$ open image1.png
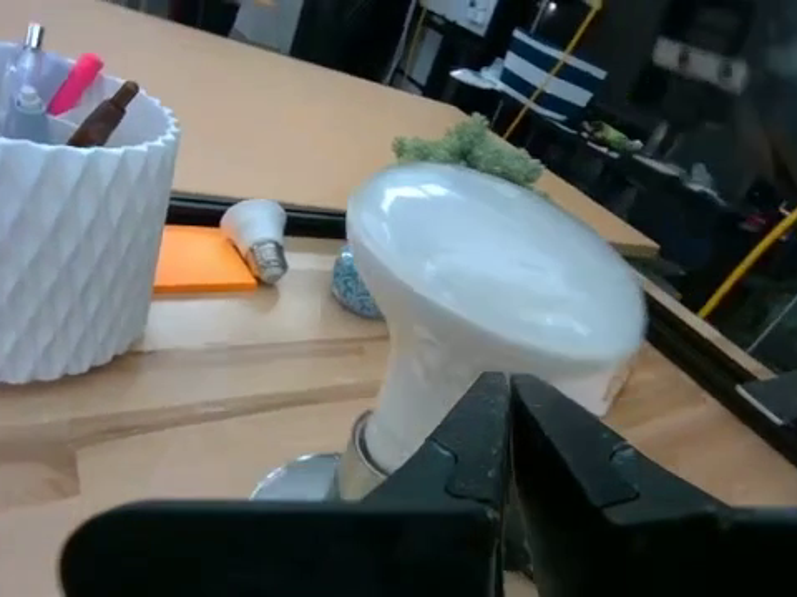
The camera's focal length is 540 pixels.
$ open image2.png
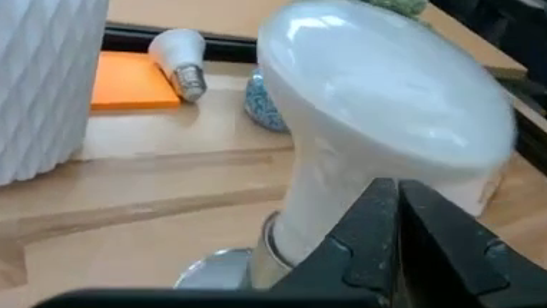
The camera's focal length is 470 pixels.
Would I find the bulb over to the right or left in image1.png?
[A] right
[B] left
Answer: B
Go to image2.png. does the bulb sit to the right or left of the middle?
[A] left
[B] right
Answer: A
